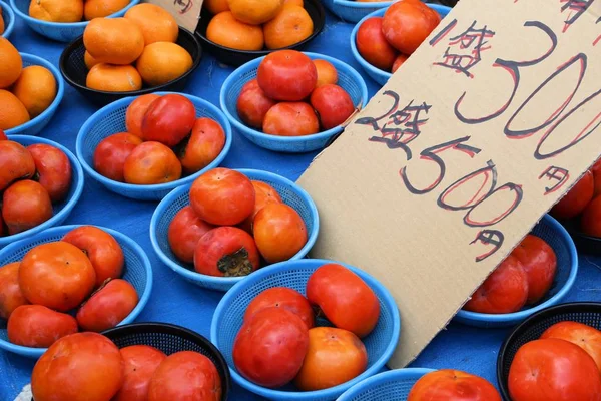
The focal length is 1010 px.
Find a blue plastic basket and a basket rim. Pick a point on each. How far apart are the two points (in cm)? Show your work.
Blue plastic basket: pixel (182, 202), depth ≈ 129.1 cm
Basket rim: pixel (230, 279), depth ≈ 116.5 cm
Offset across the image ≈ 11.3 cm
Depth offset = 129.1 − 116.5 = 12.6 cm
Distance = √(offset across the image² + depth offset²) = √(11.3² + 12.6²) = 16.9 cm
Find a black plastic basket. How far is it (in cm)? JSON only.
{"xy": [105, 97], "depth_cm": 144.2}
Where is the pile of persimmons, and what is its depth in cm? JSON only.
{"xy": [298, 337], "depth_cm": 104.5}
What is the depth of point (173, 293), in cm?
122.0
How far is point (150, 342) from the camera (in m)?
1.10
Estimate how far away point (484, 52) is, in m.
1.16
